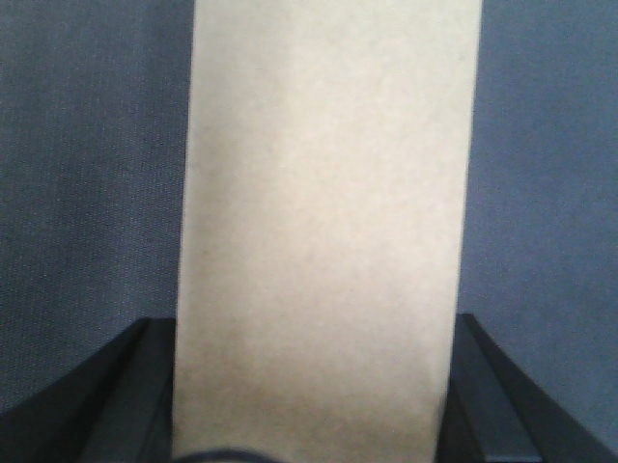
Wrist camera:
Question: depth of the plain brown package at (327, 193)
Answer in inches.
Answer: 3.3

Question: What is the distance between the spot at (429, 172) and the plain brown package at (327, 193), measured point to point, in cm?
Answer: 1.8

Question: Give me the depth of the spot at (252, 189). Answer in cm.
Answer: 8.4

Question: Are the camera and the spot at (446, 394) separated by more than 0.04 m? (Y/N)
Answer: Y.

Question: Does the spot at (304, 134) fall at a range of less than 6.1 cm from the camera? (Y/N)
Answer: N.

